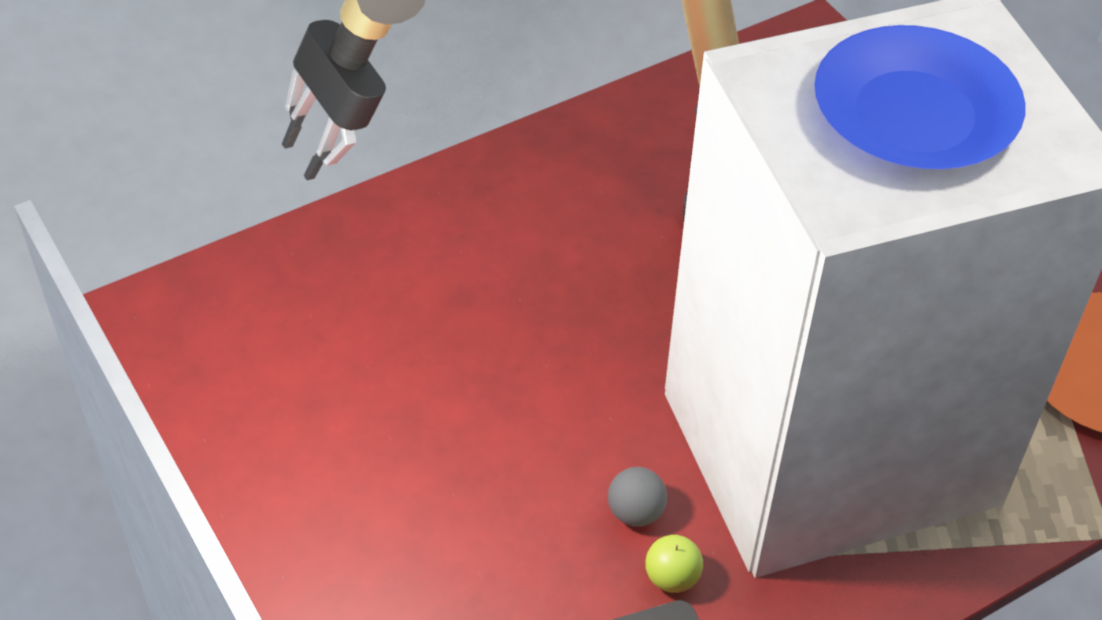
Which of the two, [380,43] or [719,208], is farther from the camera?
[380,43]

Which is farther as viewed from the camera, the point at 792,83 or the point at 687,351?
the point at 687,351

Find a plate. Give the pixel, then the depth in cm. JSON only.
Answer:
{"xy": [920, 97], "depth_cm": 156.1}

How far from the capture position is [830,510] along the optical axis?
5.861ft

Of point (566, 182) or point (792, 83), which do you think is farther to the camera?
point (566, 182)

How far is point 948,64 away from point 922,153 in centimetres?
12.1

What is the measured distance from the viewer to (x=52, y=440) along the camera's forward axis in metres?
3.009

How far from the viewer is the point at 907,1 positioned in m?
3.834

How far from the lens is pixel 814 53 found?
1604 millimetres

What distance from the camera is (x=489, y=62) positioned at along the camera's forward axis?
367.6 cm

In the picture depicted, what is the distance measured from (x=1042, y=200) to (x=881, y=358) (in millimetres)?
217

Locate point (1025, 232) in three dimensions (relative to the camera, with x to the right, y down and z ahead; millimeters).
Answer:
(429, -70, 1507)

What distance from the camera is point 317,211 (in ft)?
7.191

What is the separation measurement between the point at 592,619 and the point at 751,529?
199mm

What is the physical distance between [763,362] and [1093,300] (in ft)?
2.166

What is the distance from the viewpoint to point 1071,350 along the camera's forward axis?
6.752 ft

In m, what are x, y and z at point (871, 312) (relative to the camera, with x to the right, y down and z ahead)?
(0.294, 0.003, 1.524)

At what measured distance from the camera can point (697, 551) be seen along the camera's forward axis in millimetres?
1813
